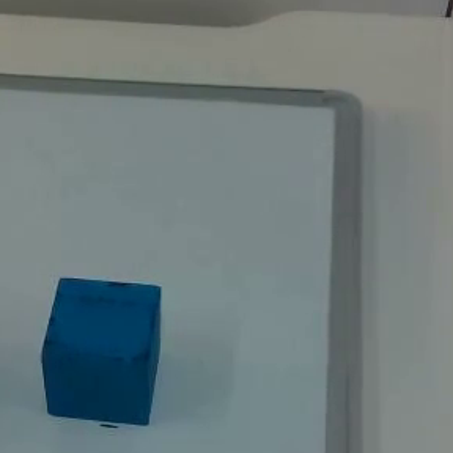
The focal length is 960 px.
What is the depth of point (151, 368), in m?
0.452
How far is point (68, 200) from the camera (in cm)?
58.0
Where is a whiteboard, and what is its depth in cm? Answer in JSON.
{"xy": [19, 184], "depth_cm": 59.2}
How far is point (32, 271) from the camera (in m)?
0.543
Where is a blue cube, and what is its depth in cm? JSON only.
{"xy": [103, 337], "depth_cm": 43.9}
